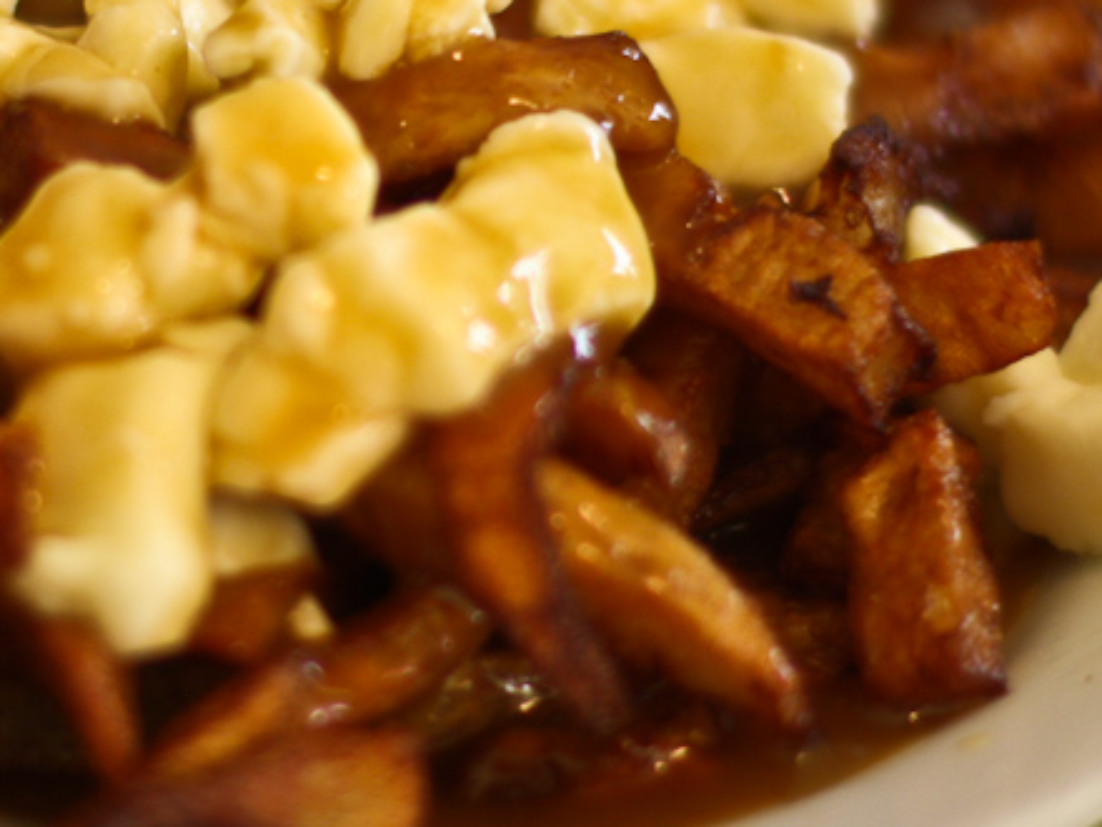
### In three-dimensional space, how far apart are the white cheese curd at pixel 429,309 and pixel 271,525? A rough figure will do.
30 millimeters.

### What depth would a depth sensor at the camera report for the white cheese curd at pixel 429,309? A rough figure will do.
348 millimeters.

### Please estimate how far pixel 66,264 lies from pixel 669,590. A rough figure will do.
75 millimeters.

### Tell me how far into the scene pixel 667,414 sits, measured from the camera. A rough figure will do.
374 millimeters.

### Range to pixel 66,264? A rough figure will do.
356 millimeters.

